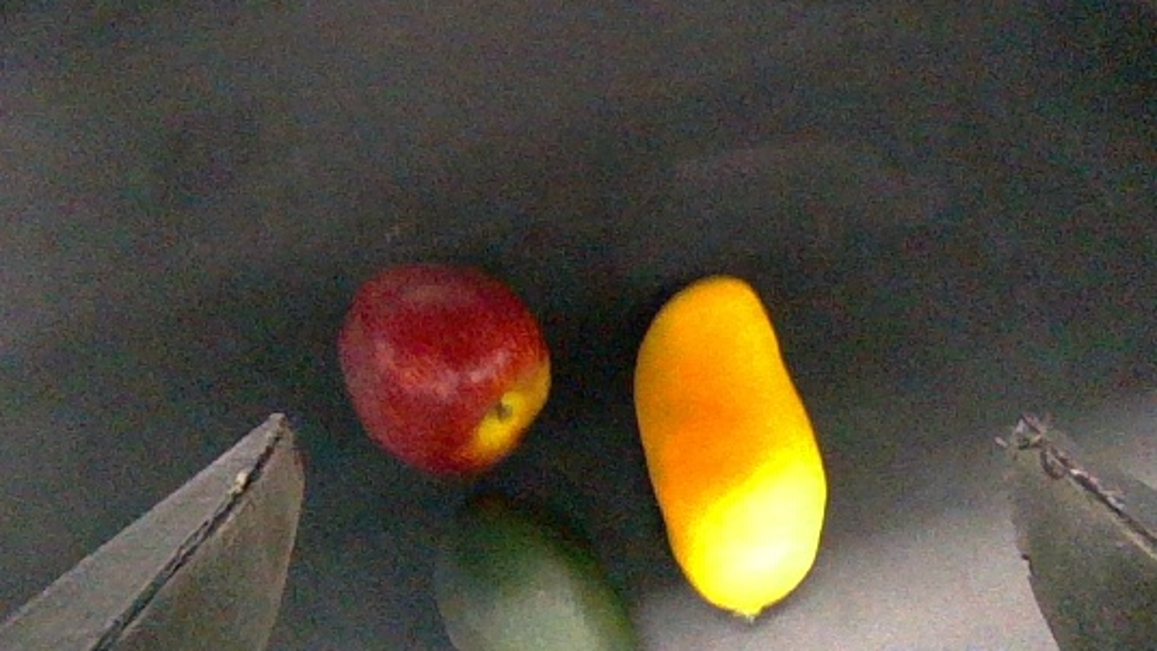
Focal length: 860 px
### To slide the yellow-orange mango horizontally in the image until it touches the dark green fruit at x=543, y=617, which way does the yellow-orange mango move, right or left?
left

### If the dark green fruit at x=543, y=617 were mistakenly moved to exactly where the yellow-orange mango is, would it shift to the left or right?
right

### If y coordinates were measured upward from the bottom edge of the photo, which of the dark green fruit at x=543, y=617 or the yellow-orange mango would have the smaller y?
the dark green fruit

